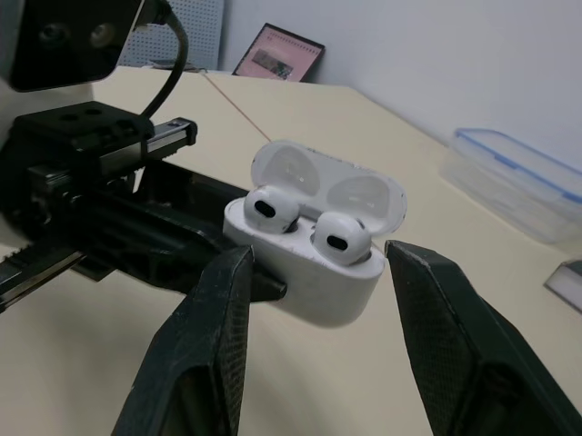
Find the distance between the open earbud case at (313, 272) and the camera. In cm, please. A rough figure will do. about 11cm
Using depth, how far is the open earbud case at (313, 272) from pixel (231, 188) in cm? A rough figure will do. about 6cm
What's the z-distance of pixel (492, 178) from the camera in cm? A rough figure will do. about 52cm
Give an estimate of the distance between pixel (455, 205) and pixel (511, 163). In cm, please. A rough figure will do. about 9cm
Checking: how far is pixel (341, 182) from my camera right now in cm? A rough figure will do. about 11cm
